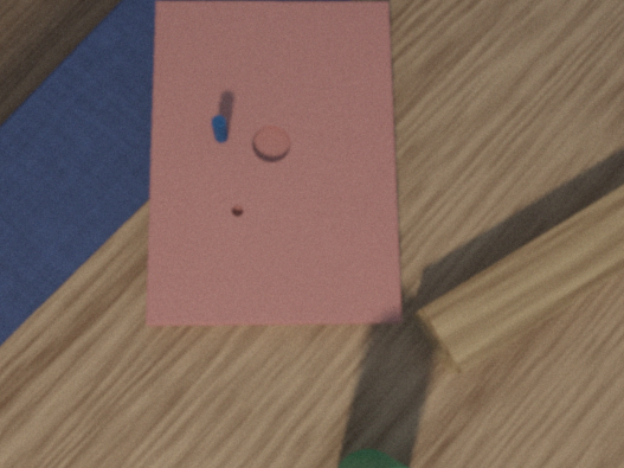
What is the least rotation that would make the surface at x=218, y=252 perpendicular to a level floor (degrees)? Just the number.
90

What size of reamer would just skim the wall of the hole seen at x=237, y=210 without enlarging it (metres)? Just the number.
0.005

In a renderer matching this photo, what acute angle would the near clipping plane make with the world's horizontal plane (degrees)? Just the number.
12

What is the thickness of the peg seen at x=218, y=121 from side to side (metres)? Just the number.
0.006

